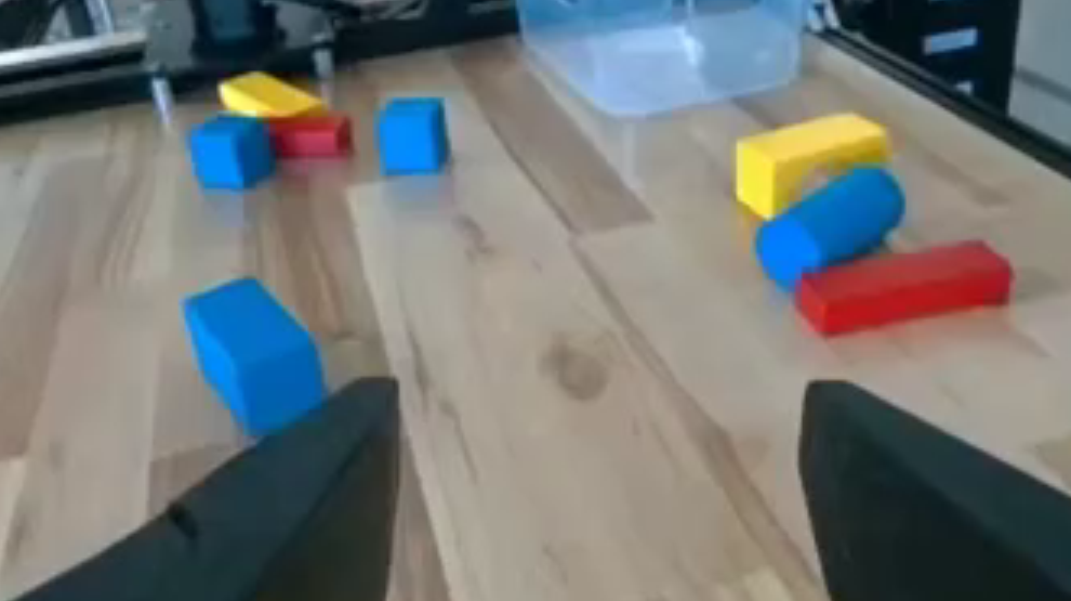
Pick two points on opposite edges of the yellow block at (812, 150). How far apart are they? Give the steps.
Real size ≈ 6.7 cm
Endpoints: (737, 188), (871, 121)
Size in pixels = √((871 − 737)² + (188 − 121)²) = 150 px
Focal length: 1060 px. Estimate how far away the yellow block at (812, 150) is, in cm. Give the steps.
Distance = focal length × real size ÷ size in pixels = 1060 × 6.7 ÷ 150 = 47.3 cm
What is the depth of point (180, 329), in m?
0.438
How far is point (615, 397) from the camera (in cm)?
37.0
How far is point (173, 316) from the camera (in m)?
0.450
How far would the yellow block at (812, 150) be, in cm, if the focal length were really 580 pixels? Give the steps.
Distance = focal length × real size ÷ size in pixels = 580 × 6.7 ÷ 150 = 25.9 cm
